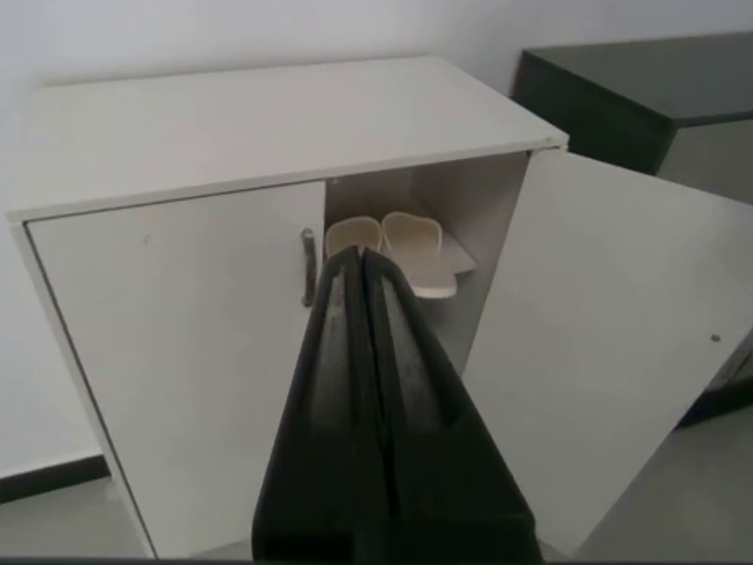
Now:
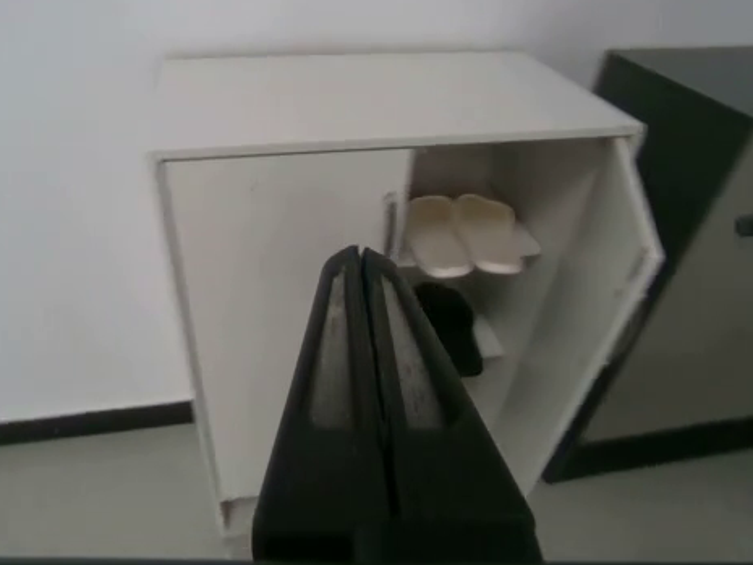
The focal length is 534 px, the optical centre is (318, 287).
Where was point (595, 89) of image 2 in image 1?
[513, 92]
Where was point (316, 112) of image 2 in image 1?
[214, 143]
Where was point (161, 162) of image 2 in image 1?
[23, 223]
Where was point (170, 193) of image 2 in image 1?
[42, 257]
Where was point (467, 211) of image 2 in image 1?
[393, 230]
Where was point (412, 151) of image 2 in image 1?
[327, 181]
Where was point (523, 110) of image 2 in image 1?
[443, 125]
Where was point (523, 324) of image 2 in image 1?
[464, 341]
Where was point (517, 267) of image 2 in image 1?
[451, 290]
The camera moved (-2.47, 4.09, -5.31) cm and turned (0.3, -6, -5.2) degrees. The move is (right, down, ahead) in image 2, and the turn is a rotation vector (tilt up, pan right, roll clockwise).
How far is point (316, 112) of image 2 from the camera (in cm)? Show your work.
Same point in image 1: (214, 143)
Lens distortion: small
Corrected for the turn = (214, 143) rotated by (-0.3, 6, 5.2) degrees = (284, 142)
Parallax in x = 284 − 316 = -32 px
Pixels from centre = 284 − 318 = -34 px
Depth = (focal length × move right − pixels from centre × move ahead) / parallax = (534 × (-2.47) − (-34) × (-5.31)) / (-32) = (-1318.98 − 180.54) / (-32) = -1499.52 / (-32) = 46.9 cm
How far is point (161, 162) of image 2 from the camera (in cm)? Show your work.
Same point in image 1: (23, 223)
Lens distortion: small
Corrected for the turn = (23, 223) rotated by (-0.3, 6, 5.2) degrees = (99, 206)
Parallax in x = 99 − 161 = -62 px
Pixels from centre = 99 − 318 = -219 px
Depth = (focal length × move right − pixels from centre × move ahead) / parallax = (534 × (-2.47) − (-219) × (-5.31)) / (-62) = (-1318.98 − 1162.89) / (-62) = -2481.87 / (-62) = 40.0 cm
